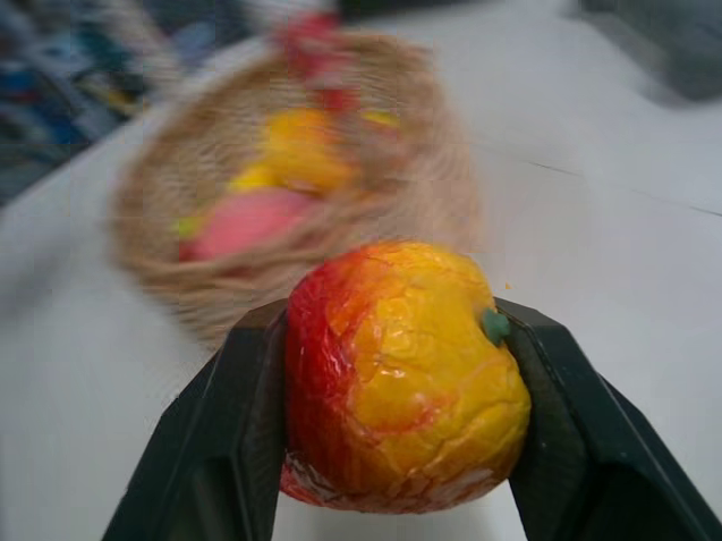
- Looking at this photo, what's the depth of the small red-and-yellow fruit located at x=400, y=374?
(1) 10.7 centimetres
(2) 6.6 centimetres
(3) 17.6 centimetres
(4) 4.0 centimetres
- 2
- Estimate, in the real 3D scene, the distance from point x=412, y=445 to the small red-and-yellow fruit located at x=400, y=374.
- 1.0 centimetres
- what depth is point x=137, y=196 at
(1) 26.3 centimetres
(2) 12.3 centimetres
- 1
- Quick one: depth of point x=417, y=463?
(1) 3.2 centimetres
(2) 6.3 centimetres
- 2
- What is the true 3D distance from point x=613, y=414 to point x=309, y=360?
(1) 39.1 centimetres
(2) 9.2 centimetres
(3) 4.4 centimetres
(4) 18.9 centimetres
- 3
